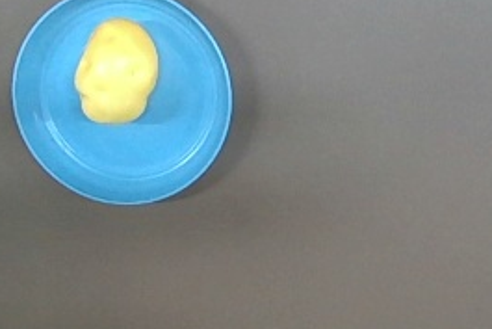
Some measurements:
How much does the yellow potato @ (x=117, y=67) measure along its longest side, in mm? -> It's about 90 mm long.
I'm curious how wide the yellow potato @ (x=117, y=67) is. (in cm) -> About 6.4 cm, judging by the image.
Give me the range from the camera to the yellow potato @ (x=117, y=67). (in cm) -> It's roughly 61.1 cm from the lens.
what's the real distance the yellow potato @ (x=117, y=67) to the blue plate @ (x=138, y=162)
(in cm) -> Approximately 10.3 cm.
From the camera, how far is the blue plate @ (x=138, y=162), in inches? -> 26.3 in, roughly.
